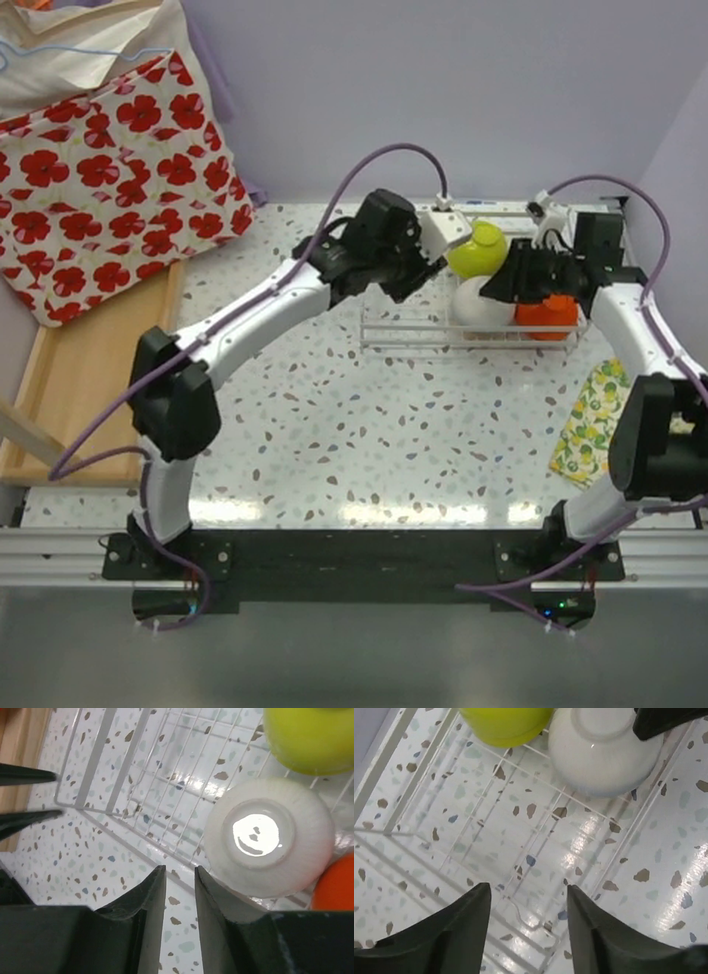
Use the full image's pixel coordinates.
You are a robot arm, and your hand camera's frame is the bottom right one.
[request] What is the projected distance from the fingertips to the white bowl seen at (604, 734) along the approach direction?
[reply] The white bowl seen at (604, 734): 143 millimetres.
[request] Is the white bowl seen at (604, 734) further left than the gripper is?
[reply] Nope
